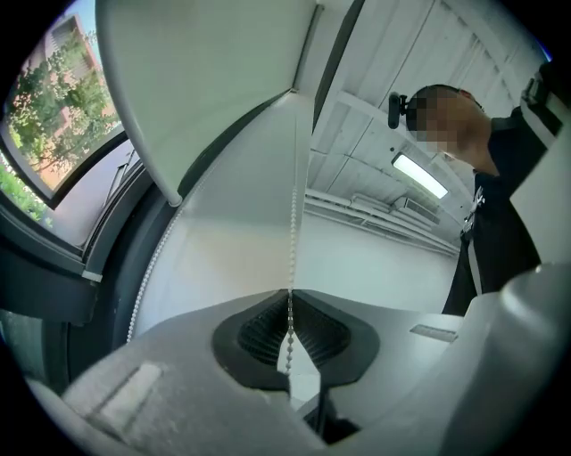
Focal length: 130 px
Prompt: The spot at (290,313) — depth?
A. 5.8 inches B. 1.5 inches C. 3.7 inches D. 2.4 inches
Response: C

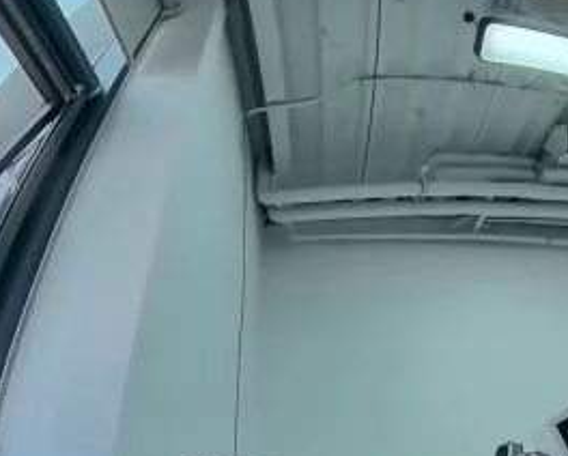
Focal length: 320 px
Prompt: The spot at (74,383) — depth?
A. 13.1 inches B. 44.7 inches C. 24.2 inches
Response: A

